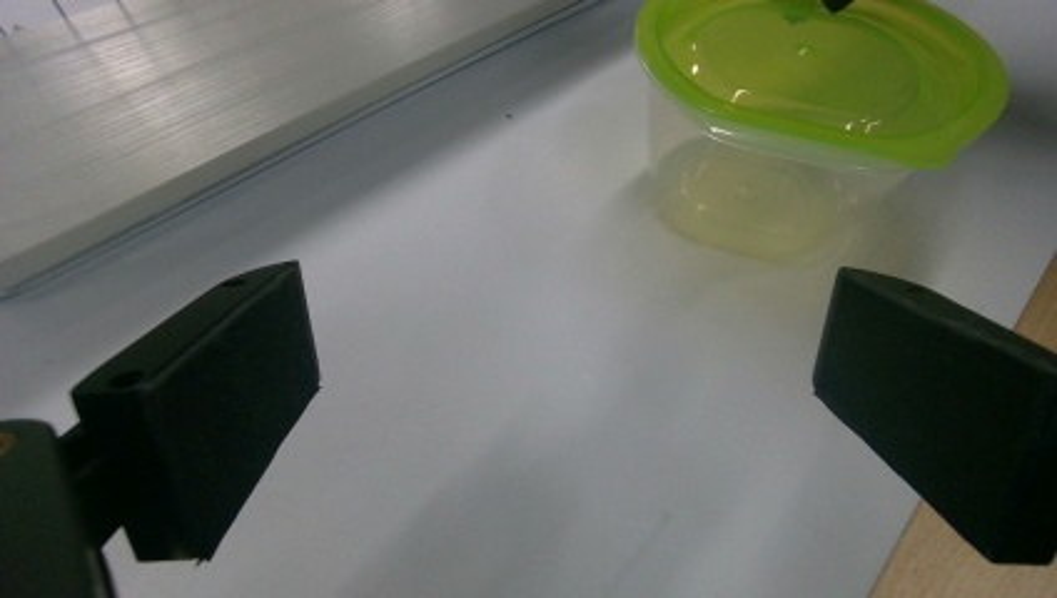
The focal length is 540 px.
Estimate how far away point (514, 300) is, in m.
0.181
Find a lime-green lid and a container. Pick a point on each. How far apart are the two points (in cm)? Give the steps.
Lime-green lid: pixel (876, 80), depth: about 15.8 cm
Container: pixel (813, 103), depth: about 15.2 cm
Difference in the image plane: about 2.3 cm
Depth difference = 15.8 - 15.2 = 0.6 cm
Straight-line distance = sqrt(difference in the image plane^2 + depth difference^2) = sqrt(2.3^2 + 0.6^2) = 2.4 cm
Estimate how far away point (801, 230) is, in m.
0.204
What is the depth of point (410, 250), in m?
0.193
